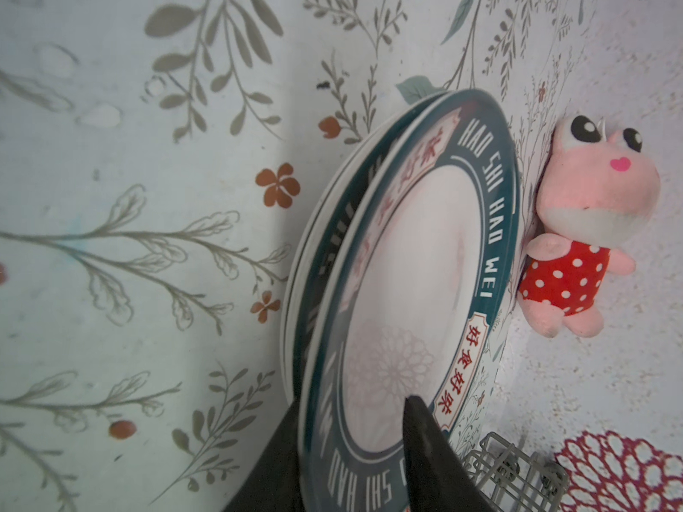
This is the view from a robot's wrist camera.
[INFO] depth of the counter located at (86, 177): 77 mm.
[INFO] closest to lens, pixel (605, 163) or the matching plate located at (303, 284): The matching plate located at (303, 284).
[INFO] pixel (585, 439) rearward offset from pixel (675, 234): 71 mm.
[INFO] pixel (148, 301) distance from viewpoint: 93 mm.
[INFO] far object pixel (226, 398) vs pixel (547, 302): Pixel (547, 302).
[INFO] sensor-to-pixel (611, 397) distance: 316 mm.
